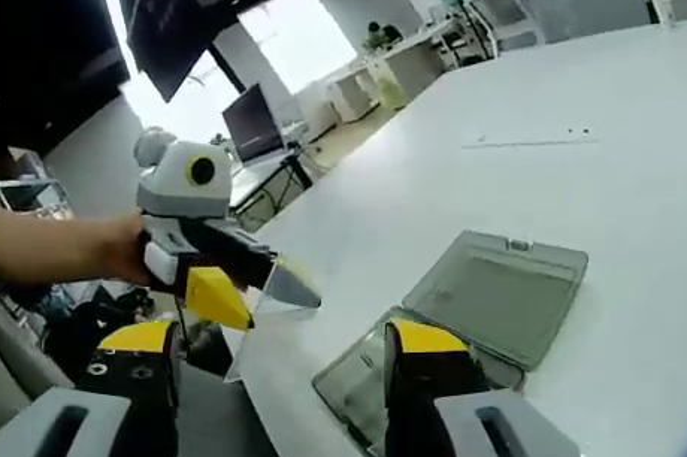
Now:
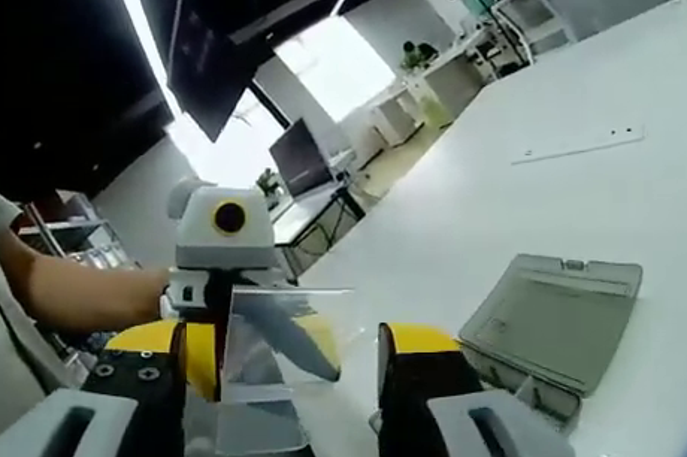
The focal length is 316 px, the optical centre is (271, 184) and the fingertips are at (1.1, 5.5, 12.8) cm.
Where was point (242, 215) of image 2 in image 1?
[212, 170]
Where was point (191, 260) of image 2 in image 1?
[163, 208]
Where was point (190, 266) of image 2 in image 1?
[161, 214]
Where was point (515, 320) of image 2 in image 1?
[459, 292]
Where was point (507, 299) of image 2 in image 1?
[450, 272]
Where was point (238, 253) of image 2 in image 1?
[205, 203]
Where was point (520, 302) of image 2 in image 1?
[463, 276]
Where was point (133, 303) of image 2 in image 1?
[81, 254]
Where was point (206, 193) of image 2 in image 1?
[182, 146]
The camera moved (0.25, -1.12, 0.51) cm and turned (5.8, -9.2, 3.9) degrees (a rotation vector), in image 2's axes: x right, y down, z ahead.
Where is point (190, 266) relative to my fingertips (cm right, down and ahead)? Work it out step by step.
Same point in image 1: (161, 214)
Lens distortion: too large to triangulate
Depth by eye ≈ 22.5 cm
Right of the camera ≈ -6.1 cm
Down from the camera ≈ 6.2 cm
Offset = (right, down, depth) - fingertips = (-6.1, 6.2, 22.5) - (1.1, 5.5, 12.8) = (-7.2, 0.7, 9.7) cm
Would closing now pinch that exact spot? no
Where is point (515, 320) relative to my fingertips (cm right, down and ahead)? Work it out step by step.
Same point in image 1: (459, 292)
Lens distortion: too large to triangulate
Depth by eye ≈ 21.3 cm
Right of the camera ≈ 23.4 cm
Down from the camera ≈ 13.0 cm
Offset = (right, down, depth) - fingertips = (23.4, 13.0, 21.3) - (1.1, 5.5, 12.8) = (22.3, 7.5, 8.5) cm
Would closing now pinch that exact spot? no
